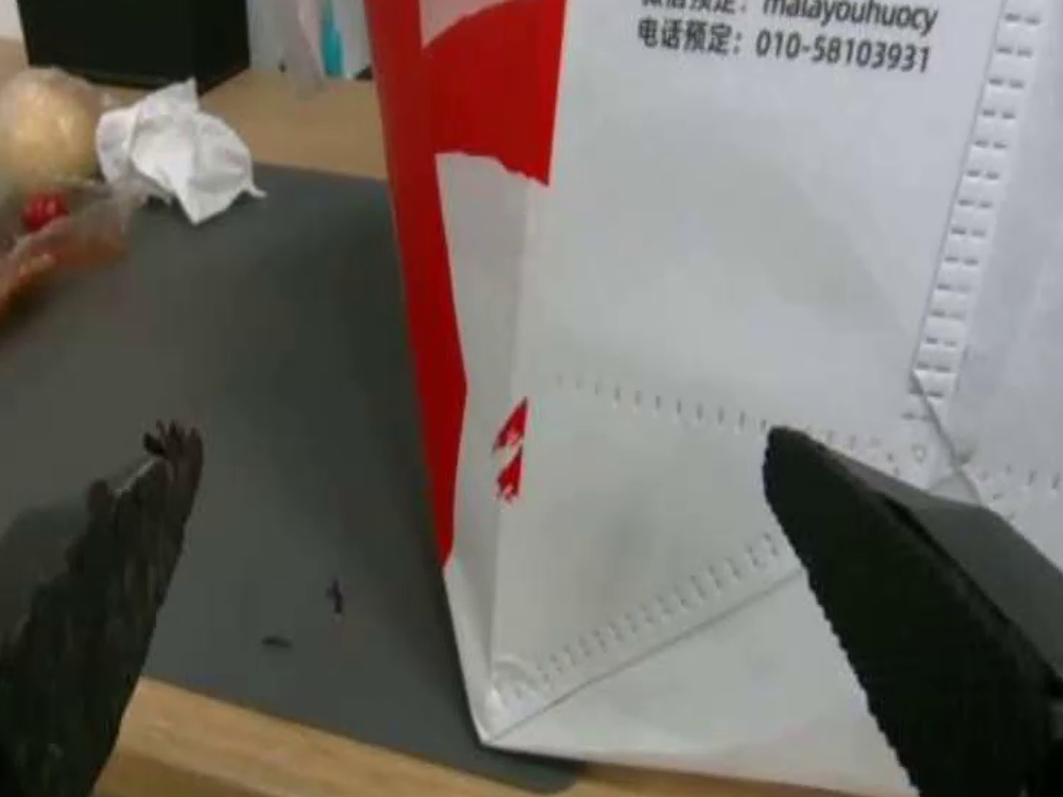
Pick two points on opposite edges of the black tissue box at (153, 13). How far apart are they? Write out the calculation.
Real size: about 23.0 cm
Edge pixels: (18, 7), (246, 18)
Size in pixels = sqrt((246 - 18)^2 + (18 - 7)^2) = 228 px
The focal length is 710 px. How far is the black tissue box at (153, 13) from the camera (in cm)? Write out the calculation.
Depth = focal length * real size / size in pixels = 710 * 23.0 / 228 = 71.6 cm
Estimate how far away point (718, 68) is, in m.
0.152
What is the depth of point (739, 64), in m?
0.151
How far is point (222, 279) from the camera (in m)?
0.445
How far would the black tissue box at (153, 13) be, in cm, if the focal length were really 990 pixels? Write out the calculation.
Depth = focal length * real size / size in pixels = 990 * 23.0 / 228 = 99.9 cm
